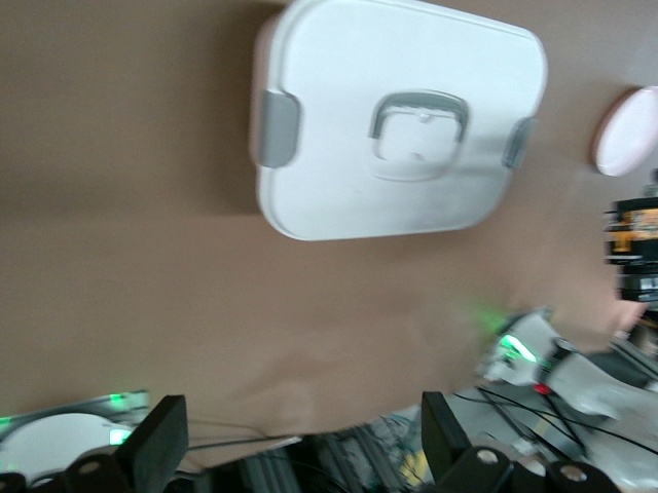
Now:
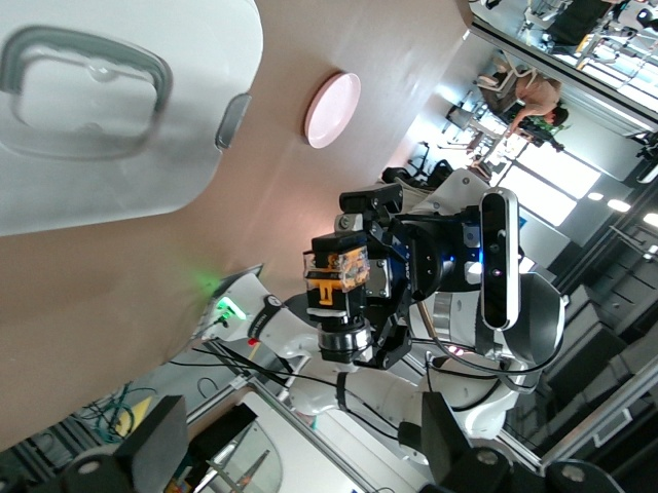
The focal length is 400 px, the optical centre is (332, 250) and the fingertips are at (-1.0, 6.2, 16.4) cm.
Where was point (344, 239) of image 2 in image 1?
[645, 201]
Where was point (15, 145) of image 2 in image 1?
[375, 173]
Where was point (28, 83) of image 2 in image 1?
[384, 131]
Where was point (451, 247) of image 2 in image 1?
out of view
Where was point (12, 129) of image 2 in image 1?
[374, 163]
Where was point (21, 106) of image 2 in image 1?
[380, 147]
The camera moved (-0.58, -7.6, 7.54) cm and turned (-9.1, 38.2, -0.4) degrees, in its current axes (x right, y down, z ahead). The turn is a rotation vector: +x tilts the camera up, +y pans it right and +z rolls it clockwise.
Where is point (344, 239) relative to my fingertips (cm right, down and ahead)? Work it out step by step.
Match in image 1: (645, 201)
Lens distortion: small
Corrected for the turn = (645, 201) rotated by (9.1, -38.2, 0.4) degrees = (334, 152)
Disparity in y = 152 - 239 = -87 px
Pixels from centre = 152 - 250 = -98 px
Depth = (focal length * move down - pixels from centre * move ahead) / disparity = (400 * (-7.6) - (-98) * 7.54) / (-87) = (-3040 - (-738.92)) / (-87) = -2301.08 / (-87) = 26.4 cm
Right of the camera = (x - centre x) * depth / focal length = (344 - 332) * 26.4 / 400 = 0.8 cm
Down from the camera = (y - centre y) * depth / focal length = (239 - 250) * 26.4 / 400 = -0.7 cm
From the fingertips = (right, down, depth) - fingertips = (0.8, -0.7, 26.4) - (-1.0, 6.2, 16.4) = (1.8, -6.9, 10.0) cm
If I closed now, would that point be between the fingertips? no
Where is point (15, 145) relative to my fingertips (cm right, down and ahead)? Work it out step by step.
Match in image 1: (375, 173)
Lens distortion: small
Corrected for the turn = (375, 173) rotated by (9.1, -38.2, 0.4) degrees = (76, 81)
Disparity in y = 81 - 145 = -64 px
Pixels from centre = 81 - 250 = -169 px
Depth = (focal length * move down - pixels from centre * move ahead) / disparity = (400 * (-7.6) - (-169) * 7.54) / (-64) = (-3040 - (-1274.26)) / (-64) = -1765.74 / (-64) = 27.6 cm
Right of the camera: about -22.1 cm
Down from the camera: about -7.4 cm
From the fingertips = (right, down, depth) - fingertips = (-22.1, -7.4, 27.6) - (-1.0, 6.2, 16.4) = (-21.1, -13.6, 11.2) cm
If I closed now, would that point be between the fingertips? no
